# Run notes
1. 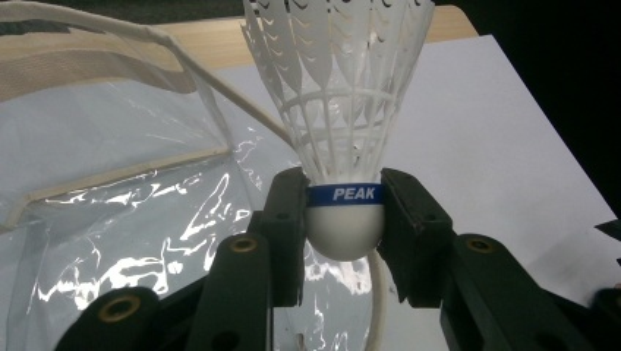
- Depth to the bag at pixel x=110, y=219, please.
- 318 mm
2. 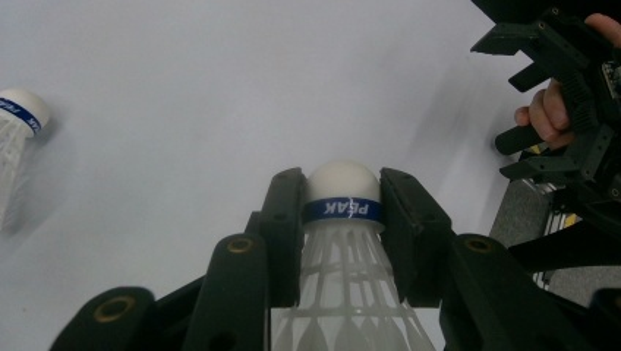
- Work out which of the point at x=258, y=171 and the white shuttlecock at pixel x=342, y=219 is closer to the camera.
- the white shuttlecock at pixel x=342, y=219
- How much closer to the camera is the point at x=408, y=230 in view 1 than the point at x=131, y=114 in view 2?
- 145 mm
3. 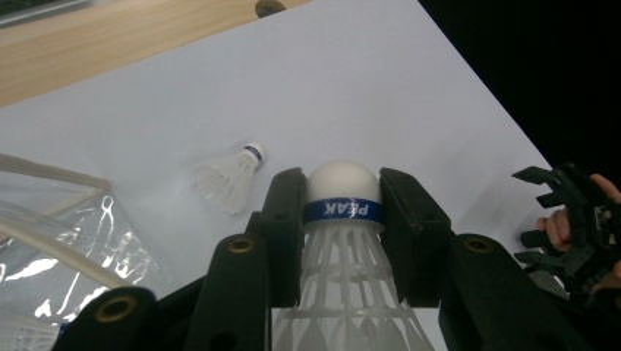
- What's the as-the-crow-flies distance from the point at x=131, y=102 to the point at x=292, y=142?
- 185 mm
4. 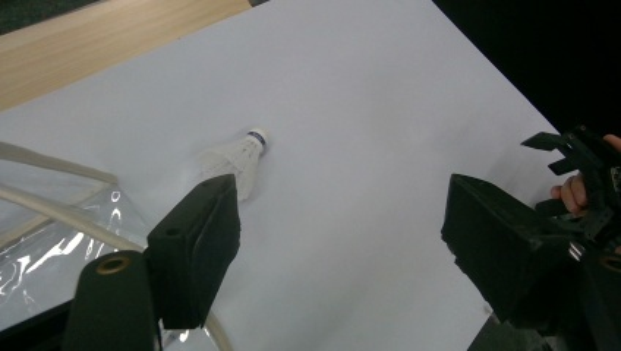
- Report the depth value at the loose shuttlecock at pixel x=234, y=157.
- 335 mm
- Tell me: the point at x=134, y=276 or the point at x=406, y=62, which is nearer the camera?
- the point at x=134, y=276
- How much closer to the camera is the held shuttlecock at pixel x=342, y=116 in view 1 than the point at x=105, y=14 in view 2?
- 158 mm
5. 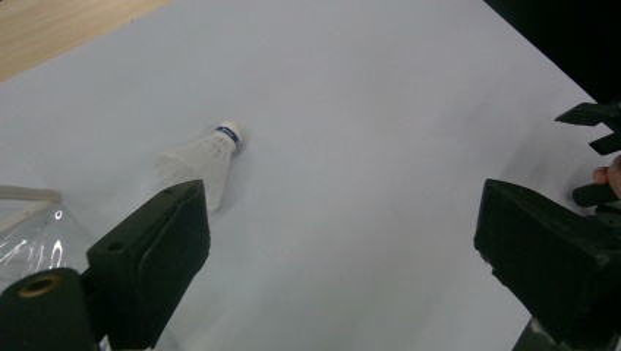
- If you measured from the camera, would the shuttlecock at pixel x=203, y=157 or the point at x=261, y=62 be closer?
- the shuttlecock at pixel x=203, y=157
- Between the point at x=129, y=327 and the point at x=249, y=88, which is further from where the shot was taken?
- the point at x=249, y=88
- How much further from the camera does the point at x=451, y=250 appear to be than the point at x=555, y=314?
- 256 mm
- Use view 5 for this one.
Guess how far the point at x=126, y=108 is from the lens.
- 297 mm
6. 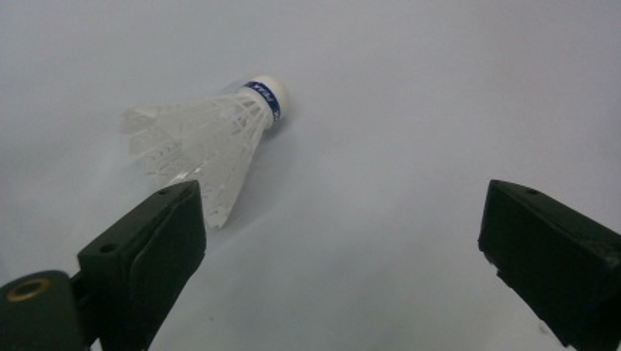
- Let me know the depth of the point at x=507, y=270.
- 79 mm
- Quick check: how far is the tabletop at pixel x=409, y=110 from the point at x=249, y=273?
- 140 mm
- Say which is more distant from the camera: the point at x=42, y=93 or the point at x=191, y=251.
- the point at x=42, y=93
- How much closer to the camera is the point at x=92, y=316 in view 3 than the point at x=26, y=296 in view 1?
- 228 mm
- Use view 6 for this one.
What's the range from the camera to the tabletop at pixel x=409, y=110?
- 207 mm
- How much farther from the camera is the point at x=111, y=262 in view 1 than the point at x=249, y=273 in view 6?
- 143 mm
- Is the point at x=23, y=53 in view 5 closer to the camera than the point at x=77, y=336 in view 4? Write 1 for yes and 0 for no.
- 0
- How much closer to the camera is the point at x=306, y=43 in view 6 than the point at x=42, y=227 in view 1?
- 93 mm
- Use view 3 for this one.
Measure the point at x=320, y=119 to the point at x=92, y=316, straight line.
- 379 mm
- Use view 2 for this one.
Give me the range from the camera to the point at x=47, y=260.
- 185 mm
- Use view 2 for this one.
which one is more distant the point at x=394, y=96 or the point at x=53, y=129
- the point at x=394, y=96
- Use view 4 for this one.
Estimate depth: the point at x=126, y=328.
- 49 mm
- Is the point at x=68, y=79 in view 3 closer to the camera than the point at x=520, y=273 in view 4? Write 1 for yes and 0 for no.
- 0
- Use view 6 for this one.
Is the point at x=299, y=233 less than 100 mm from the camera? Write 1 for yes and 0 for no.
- 0
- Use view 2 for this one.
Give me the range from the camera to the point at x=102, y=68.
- 223 mm
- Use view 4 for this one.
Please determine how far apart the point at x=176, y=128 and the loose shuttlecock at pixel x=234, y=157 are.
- 78 mm
